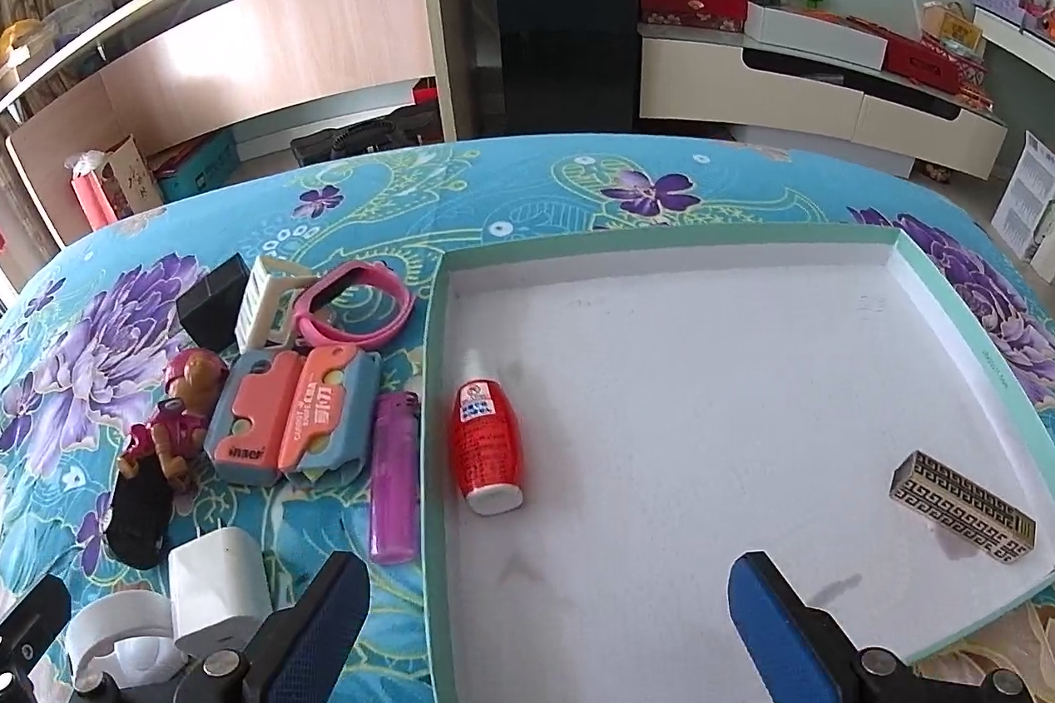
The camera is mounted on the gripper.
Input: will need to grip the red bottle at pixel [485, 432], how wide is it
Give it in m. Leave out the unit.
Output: 0.027
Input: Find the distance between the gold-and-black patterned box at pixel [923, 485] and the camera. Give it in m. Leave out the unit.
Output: 0.167
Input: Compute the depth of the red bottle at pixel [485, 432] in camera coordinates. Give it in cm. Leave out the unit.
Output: 19.4
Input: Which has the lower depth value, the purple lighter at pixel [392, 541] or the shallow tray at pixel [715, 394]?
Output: purple lighter
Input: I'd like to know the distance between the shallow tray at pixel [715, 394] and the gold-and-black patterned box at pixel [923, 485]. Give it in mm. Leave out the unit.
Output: 104
